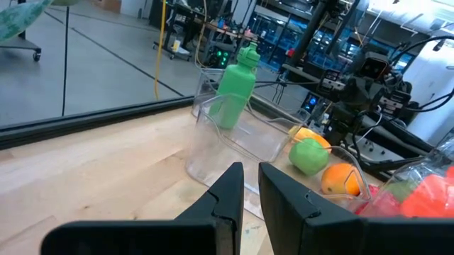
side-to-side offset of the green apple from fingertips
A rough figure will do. It's 15 centimetres right.
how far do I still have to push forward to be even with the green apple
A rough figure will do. 33 centimetres in the pointing direction.
